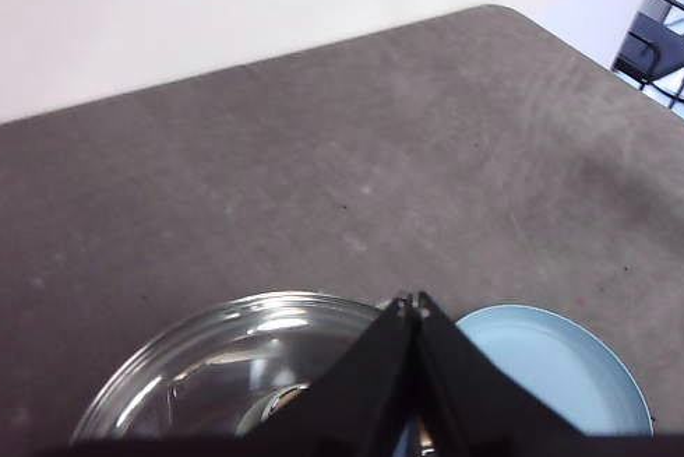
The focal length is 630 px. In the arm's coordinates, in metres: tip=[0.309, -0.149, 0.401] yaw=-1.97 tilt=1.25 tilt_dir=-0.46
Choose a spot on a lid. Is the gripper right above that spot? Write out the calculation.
Lid: pixel (219, 365)
Going straight down, the gripper lands: below the picture
Gap right in the picture ≈ -0.079 m
Gap up in the picture ≈ 0.159 m
Picture right, in the arm's axes = (cos(yaw), sin(yaw)) = (cos(-1.97), sin(-1.97)) = (-0.389, -0.921)
Picture up, in the arm's axes = (-sin(yaw), cos(yaw)) = (0.921, -0.389)
Move = gap right · picture right + gap up · picture up = -0.079 · (-0.389, -0.921) + 0.159 · (0.921, -0.389) = (0.177, 0.011) m
Target = tip + move = (0.309, -0.149) + (0.177, 0.011) = (0.486, -0.138) m
Distance to move = √(0.177² + 0.011²) = 0.177 m
Lined up (within 0.02 m)? 0.177 ≥ 0.02, so no
